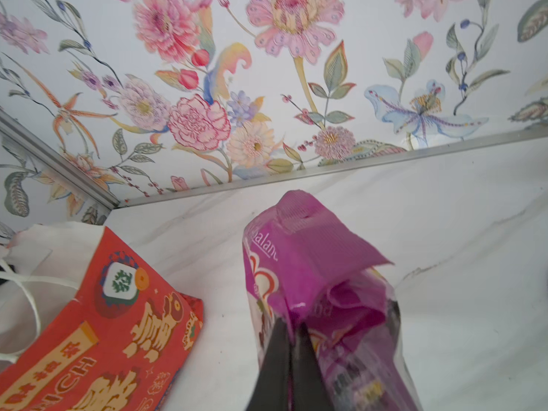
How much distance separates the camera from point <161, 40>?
0.440 metres.

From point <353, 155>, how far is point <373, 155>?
Approximately 0.043 metres.

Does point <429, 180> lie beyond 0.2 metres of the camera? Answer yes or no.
Yes.

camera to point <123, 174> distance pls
0.732 metres, roughly.

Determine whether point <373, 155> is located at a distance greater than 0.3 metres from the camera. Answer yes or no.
Yes.

